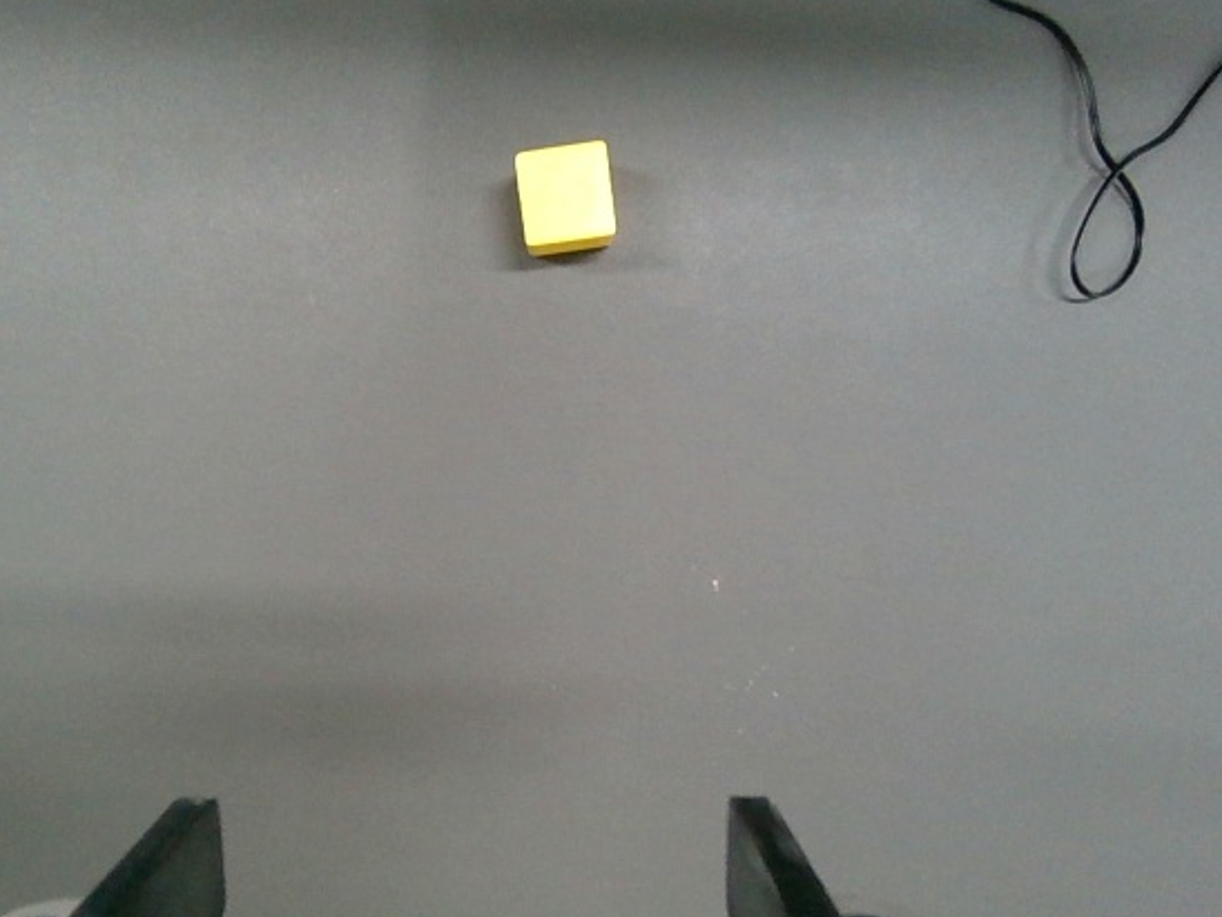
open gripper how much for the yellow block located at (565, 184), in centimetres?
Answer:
5.0 cm.
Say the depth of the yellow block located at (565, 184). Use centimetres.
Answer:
46.9 cm.
